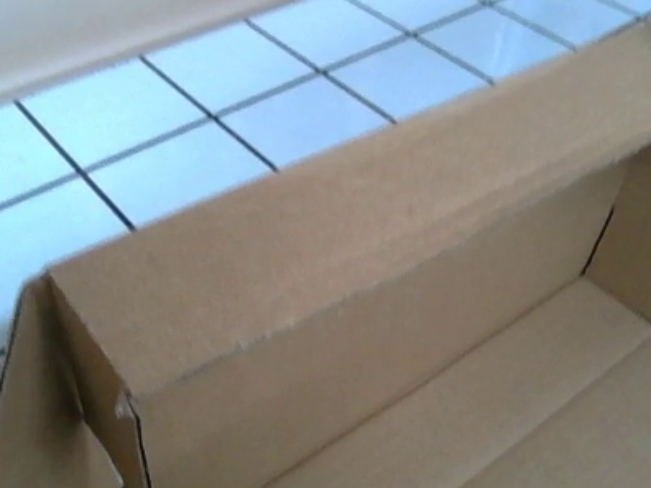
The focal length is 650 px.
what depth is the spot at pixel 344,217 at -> 16.3 cm
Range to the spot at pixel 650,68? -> 21.6 cm
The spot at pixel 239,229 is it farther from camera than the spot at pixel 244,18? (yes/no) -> no
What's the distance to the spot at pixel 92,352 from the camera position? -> 14.1 cm
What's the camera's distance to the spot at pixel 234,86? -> 48.9 cm
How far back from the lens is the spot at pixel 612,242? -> 33.8 cm
